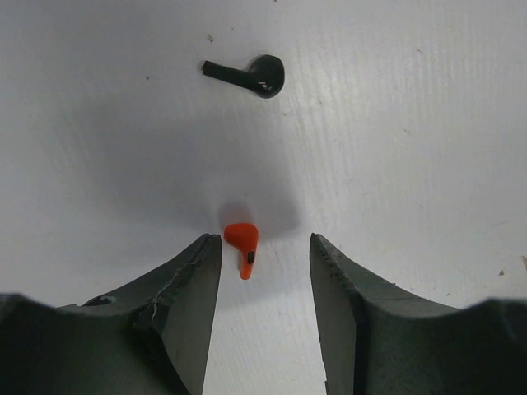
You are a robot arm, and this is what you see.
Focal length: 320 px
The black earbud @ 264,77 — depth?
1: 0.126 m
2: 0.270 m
1
